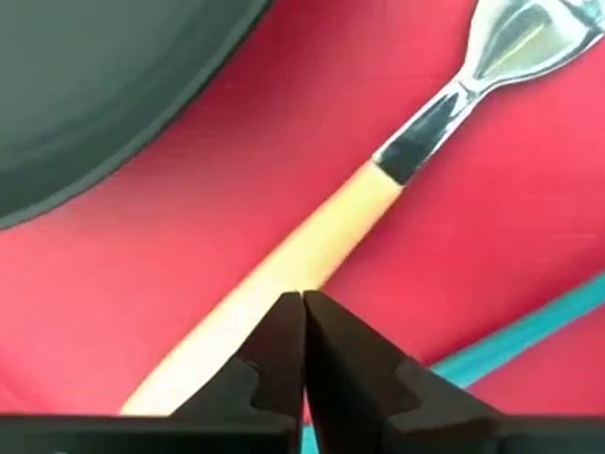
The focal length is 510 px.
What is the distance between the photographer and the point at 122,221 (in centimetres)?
13.7

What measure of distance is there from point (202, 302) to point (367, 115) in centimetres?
6.8

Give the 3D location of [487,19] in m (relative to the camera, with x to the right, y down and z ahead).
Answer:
(0.036, -0.041, 0.101)

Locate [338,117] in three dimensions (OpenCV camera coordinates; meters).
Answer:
(0.008, -0.025, 0.115)

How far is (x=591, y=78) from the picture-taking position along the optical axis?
0.334 ft

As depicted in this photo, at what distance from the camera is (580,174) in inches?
4.23

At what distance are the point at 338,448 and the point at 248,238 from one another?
6.5cm

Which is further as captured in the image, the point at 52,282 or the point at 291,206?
the point at 52,282

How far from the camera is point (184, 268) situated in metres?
0.137

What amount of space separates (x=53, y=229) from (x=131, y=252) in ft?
0.089

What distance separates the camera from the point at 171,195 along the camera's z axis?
0.131m

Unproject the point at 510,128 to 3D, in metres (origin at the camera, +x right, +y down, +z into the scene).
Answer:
(0.042, -0.020, 0.108)

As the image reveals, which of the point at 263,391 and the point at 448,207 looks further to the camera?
the point at 448,207

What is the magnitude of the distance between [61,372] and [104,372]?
0.018 m

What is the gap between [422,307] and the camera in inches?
4.88

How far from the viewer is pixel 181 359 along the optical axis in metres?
0.138

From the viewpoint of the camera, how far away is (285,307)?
0.307ft

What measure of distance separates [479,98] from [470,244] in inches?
1.26

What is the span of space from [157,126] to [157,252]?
0.181 ft

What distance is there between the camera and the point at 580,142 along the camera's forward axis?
0.346 feet

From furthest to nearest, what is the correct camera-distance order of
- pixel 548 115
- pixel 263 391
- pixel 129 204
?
pixel 129 204 → pixel 548 115 → pixel 263 391

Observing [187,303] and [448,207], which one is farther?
[187,303]

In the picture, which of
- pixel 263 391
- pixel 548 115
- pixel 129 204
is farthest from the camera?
pixel 129 204
